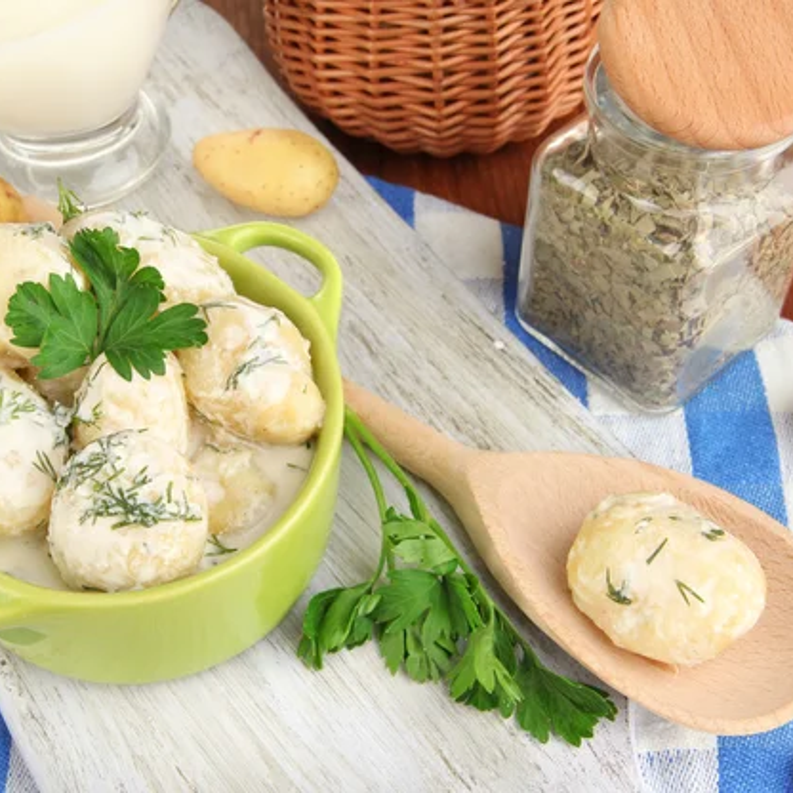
Would you say the parsley sprig at column 443, row 620 lies more than 1 meter from where the camera is? (Y/N)
N.
Estimate the distance between the camera and the boiled potato at column 664, row 578. Tell me briefly.
Close to 0.548 meters.
i need the depth for the spot at pixel column 782, row 589
Answer in a sentence.
It's roughly 0.580 meters from the lens.
What's the camera's distance to the green ceramic pot? Tell me briefly.
Roughly 0.531 meters from the viewpoint.
What's the distance to the wooden spoon from the camera position? Tell me briefly.
About 0.596 meters.
Compute the depth of the glass jar in camera coordinates. Answer in a sentence.
It's 0.609 meters away.
The spot at pixel column 323, row 405 — depth? Answer in a sentence.
I'd say 0.564 meters.
How far apart are the parsley sprig at column 443, row 620 and the glass jar at column 658, row 248 in real space, point to point? Tell me briefly.
About 0.135 meters.
